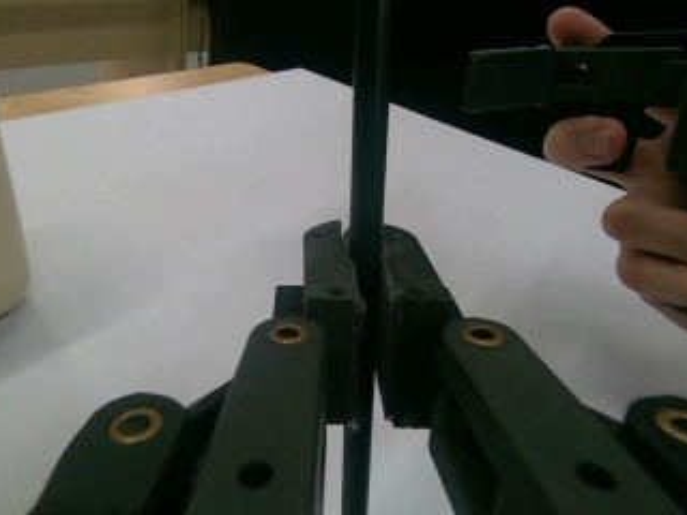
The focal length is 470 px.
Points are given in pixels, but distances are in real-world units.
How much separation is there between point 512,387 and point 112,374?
0.179m

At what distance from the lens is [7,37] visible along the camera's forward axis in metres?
1.311

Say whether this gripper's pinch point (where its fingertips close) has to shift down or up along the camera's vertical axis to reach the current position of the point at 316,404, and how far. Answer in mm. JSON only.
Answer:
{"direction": "down", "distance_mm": 17}

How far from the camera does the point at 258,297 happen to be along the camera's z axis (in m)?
0.250

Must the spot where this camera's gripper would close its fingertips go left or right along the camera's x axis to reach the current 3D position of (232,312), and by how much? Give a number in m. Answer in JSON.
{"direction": "left", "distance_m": 0.059}

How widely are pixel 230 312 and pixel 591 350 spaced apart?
0.204m

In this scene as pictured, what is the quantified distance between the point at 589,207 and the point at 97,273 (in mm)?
404

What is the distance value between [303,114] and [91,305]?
0.325 meters

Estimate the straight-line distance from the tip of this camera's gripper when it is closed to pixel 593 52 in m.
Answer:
0.144

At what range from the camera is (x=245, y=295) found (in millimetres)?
250

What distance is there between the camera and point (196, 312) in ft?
0.759

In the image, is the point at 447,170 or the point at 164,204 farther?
the point at 447,170

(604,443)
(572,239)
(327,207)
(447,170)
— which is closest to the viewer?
(604,443)

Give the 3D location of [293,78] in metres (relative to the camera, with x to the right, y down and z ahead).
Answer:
(-0.063, -0.222, 0.574)

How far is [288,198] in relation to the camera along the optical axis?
342mm

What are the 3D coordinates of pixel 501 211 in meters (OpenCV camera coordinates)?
(0.129, -0.038, 0.394)

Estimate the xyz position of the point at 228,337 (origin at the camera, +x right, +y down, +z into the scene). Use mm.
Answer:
(-56, 39, 222)

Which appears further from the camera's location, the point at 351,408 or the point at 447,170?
the point at 447,170

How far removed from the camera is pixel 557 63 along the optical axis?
0.192 m

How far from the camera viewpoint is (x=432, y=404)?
0.085 m

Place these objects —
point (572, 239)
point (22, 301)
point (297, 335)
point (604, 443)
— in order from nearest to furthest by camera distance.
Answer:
point (604, 443), point (297, 335), point (22, 301), point (572, 239)

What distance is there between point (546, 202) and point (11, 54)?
1613 millimetres

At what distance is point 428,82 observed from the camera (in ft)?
3.200

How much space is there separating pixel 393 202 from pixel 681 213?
204 millimetres

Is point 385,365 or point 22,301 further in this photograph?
point 22,301

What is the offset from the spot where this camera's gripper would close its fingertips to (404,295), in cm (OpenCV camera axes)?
(0.9, 0.5, -3.0)

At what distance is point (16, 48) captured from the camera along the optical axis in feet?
4.406
